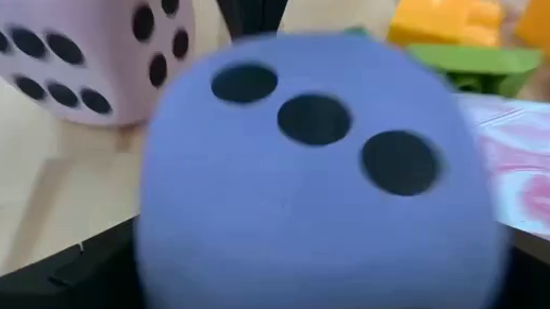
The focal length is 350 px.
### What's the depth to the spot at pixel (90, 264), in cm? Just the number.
6.6

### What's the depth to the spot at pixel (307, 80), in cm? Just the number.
7.2

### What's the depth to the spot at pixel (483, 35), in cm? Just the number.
18.6

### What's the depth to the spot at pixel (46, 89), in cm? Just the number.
17.0

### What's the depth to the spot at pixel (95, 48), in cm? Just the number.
14.9

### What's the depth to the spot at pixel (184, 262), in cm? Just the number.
5.7

